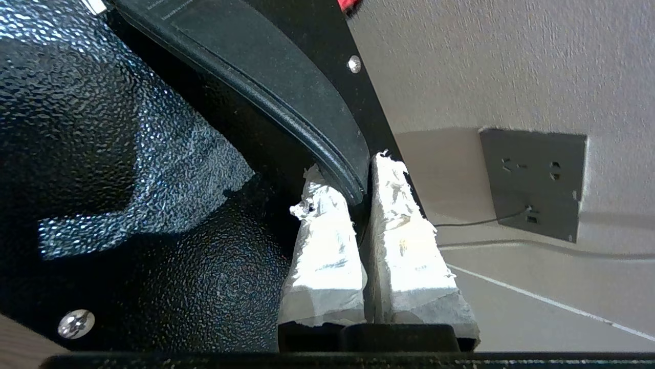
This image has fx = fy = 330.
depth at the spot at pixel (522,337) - 56.2 cm.
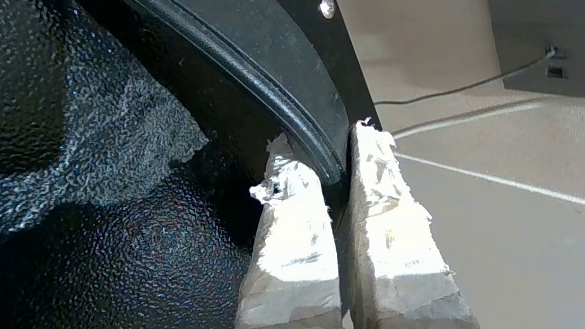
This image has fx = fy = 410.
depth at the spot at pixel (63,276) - 11.3 cm.
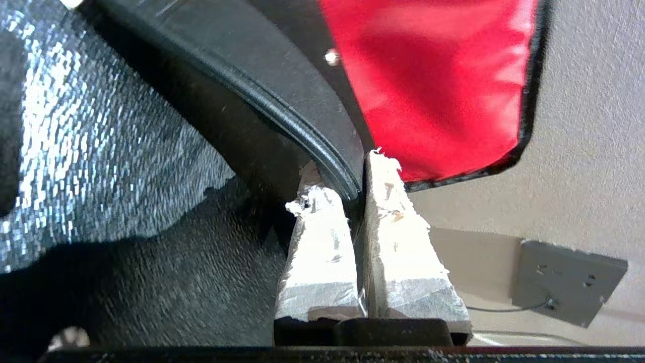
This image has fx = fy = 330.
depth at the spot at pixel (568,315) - 44.5 cm.
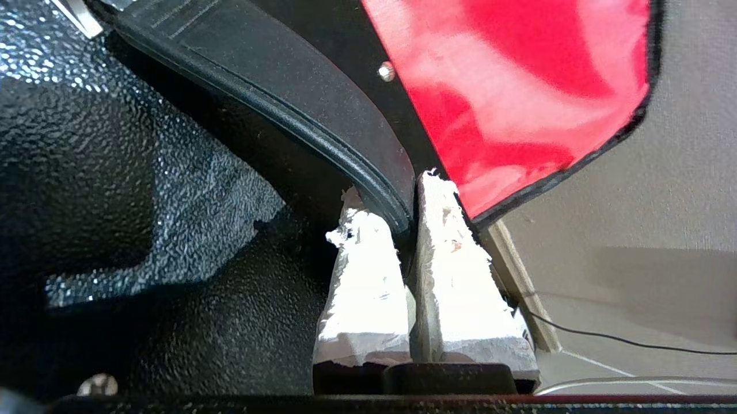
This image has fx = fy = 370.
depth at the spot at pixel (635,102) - 28.0 cm.
